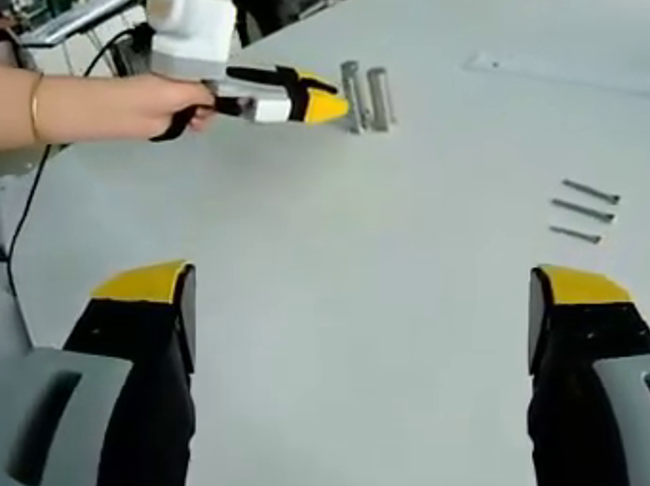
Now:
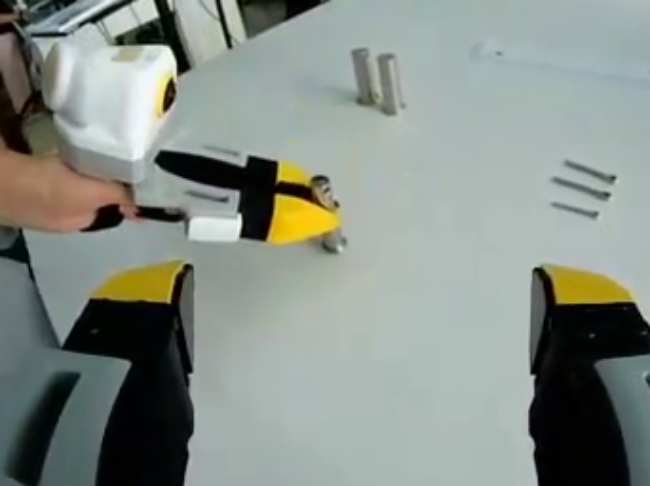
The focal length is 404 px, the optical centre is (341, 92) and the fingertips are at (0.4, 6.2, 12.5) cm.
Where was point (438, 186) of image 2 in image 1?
[431, 207]
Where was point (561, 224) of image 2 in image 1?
[560, 248]
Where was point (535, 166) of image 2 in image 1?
[532, 185]
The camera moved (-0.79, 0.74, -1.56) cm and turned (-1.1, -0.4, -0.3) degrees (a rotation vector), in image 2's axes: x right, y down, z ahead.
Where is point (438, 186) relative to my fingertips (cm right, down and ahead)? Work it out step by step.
Same point in image 1: (431, 207)
Lens distortion: too large to triangulate
Depth by eye ≈ 32.0 cm
Right of the camera ≈ 7.9 cm
Down from the camera ≈ 7.8 cm
From the fingertips = (right, down, depth) - fingertips = (7.9, 7.8, 32.0) - (0.4, 6.2, 12.5) = (7.5, 1.6, 19.5) cm
Would closing now pinch that exact spot? no
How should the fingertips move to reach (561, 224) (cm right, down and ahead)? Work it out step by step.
Same point in image 1: (560, 248)
Lens distortion: too large to triangulate
Depth by eye ≈ 25.3 cm
Right of the camera ≈ 16.0 cm
Down from the camera ≈ 9.6 cm
From the fingertips = (right, down, depth) - fingertips = (16.0, 9.6, 25.3) - (0.4, 6.2, 12.5) = (15.6, 3.4, 12.8) cm
Would closing now pinch that exact spot? no
